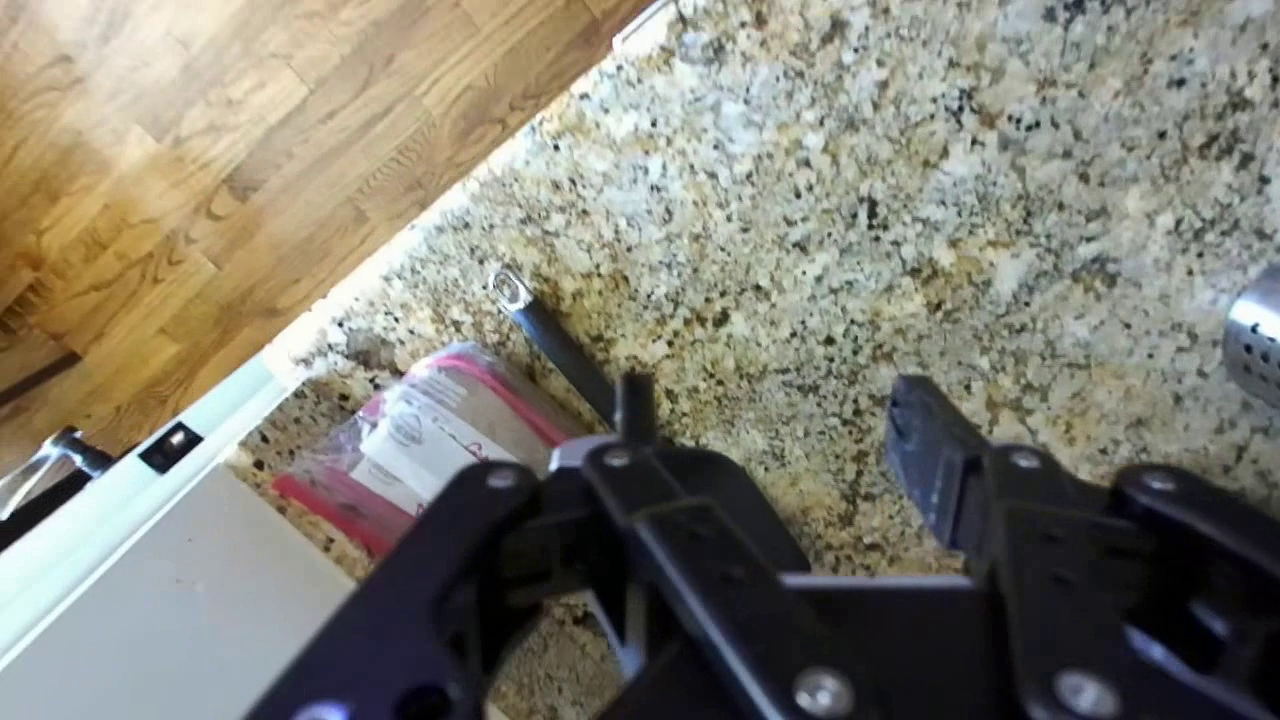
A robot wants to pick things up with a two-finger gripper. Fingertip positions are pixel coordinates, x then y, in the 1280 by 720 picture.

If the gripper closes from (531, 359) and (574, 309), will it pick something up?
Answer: Yes

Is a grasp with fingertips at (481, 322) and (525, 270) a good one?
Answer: No

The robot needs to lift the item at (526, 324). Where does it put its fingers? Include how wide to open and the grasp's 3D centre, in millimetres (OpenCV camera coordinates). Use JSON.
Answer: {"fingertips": [[542, 363], [584, 328]], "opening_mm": 42, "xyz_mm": [-60, -12, 538]}

